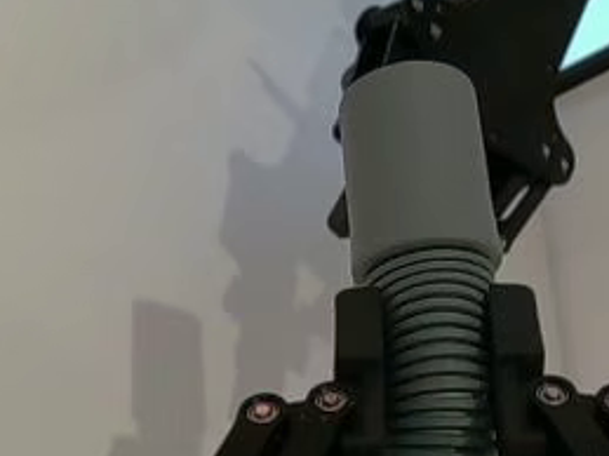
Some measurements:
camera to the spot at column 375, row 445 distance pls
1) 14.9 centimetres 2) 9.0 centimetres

1)

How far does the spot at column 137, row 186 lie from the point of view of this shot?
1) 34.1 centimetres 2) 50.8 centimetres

1)

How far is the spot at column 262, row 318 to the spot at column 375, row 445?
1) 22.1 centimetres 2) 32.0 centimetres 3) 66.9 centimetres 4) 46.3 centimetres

1)

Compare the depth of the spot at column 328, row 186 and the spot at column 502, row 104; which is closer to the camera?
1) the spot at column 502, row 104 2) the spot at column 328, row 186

1)

